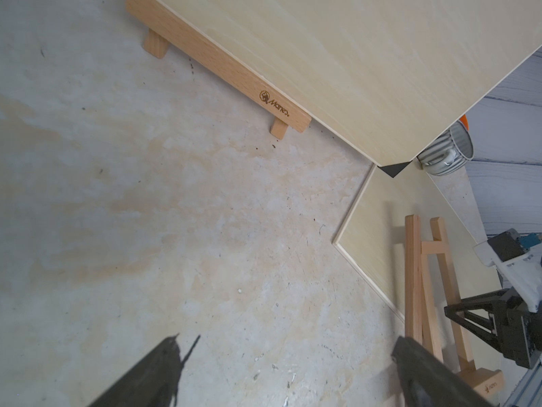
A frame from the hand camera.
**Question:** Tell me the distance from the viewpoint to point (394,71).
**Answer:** 0.230 m.

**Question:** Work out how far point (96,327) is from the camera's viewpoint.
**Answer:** 0.170 m.

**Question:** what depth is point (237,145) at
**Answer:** 0.277 m.

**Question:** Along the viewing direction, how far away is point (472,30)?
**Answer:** 0.206 m.

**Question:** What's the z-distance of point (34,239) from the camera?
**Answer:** 0.171 m.

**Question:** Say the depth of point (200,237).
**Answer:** 0.225 m.

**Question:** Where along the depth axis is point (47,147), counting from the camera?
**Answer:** 0.192 m.

